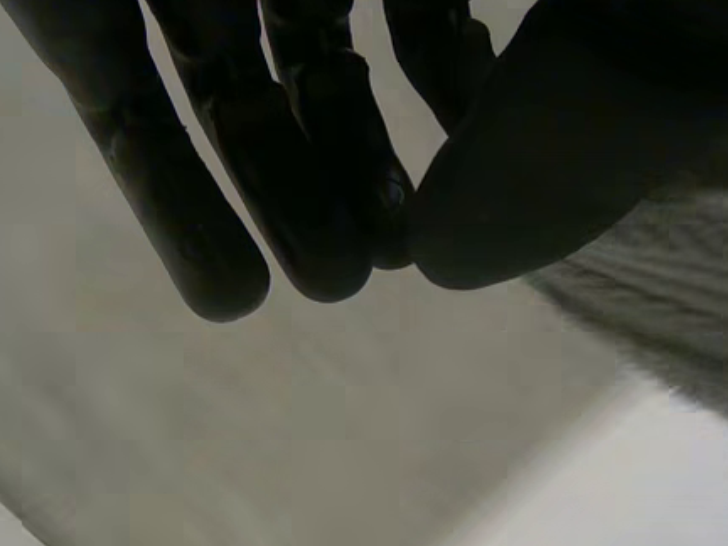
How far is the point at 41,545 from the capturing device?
602 mm

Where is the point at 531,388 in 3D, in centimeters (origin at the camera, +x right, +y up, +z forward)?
(17.0, -11.7, 65.5)

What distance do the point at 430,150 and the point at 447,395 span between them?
0.239 meters

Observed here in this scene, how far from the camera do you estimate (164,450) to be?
24.45 inches

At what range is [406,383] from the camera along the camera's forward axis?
2.111 ft

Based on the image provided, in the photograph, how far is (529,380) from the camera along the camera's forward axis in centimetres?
65.5

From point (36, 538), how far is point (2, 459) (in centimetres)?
7.9

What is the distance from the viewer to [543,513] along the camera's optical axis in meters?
0.541

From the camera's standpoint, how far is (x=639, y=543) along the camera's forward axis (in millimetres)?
441

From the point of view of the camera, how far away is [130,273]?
0.613m

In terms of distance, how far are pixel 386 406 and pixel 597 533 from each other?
0.235 meters

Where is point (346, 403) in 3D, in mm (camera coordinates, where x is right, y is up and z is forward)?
(-16, -127, 638)

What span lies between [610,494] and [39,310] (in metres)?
0.515

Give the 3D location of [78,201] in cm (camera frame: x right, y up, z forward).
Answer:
(-25.3, 6.3, 60.6)

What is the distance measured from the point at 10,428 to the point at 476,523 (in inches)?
17.07

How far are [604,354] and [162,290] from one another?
0.437m

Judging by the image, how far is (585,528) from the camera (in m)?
0.487

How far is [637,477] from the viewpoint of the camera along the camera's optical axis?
49.3 centimetres
